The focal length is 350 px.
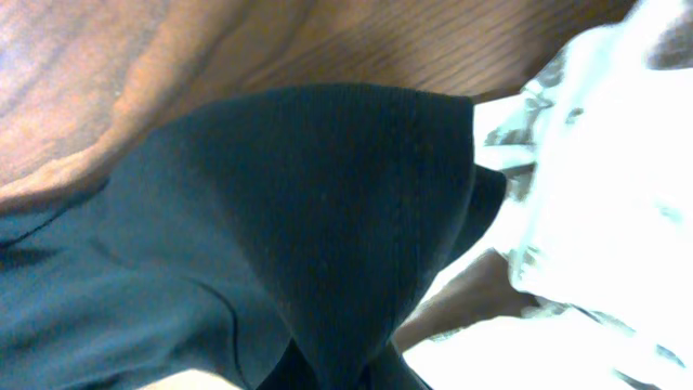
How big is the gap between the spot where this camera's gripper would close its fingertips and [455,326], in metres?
0.123

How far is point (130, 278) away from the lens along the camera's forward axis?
0.222 m

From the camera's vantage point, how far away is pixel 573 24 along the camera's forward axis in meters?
0.129

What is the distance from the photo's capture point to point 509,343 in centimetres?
16.4

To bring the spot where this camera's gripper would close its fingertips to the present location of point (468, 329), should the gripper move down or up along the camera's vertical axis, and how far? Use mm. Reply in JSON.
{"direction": "down", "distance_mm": 32}

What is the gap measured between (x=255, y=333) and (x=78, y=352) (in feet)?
0.464

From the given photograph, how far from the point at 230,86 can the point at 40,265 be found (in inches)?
7.43

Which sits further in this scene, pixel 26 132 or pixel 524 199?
pixel 26 132

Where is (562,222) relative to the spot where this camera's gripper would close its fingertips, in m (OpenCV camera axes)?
(0.093, -0.022, 0.052)

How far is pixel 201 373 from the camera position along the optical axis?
0.798 ft

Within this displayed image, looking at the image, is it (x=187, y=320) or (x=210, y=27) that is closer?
(x=210, y=27)

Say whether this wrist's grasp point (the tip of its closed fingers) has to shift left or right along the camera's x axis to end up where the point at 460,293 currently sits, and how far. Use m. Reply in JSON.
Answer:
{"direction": "right", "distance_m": 0.062}

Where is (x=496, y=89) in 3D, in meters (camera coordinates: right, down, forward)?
(0.062, -0.042, 0.142)

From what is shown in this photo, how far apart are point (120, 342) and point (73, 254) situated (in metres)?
0.072

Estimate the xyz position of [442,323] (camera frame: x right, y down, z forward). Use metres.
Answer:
(0.055, 0.072, 0.194)

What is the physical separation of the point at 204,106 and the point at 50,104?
0.086 metres

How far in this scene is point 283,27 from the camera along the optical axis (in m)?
0.146

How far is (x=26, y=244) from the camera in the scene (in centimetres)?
22.3

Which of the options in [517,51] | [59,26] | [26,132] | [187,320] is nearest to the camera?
[517,51]

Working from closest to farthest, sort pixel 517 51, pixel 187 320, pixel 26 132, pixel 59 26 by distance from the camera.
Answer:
pixel 517 51 < pixel 59 26 < pixel 26 132 < pixel 187 320

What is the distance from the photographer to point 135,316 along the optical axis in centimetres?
23.5

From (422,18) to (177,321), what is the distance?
0.228m

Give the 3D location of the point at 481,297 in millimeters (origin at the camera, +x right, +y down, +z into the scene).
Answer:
(72, 55, 184)

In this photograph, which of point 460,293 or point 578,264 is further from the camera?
point 460,293

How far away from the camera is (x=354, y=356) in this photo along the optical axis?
6.2 centimetres

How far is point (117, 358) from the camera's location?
0.821 ft

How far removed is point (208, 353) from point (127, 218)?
10.5 cm
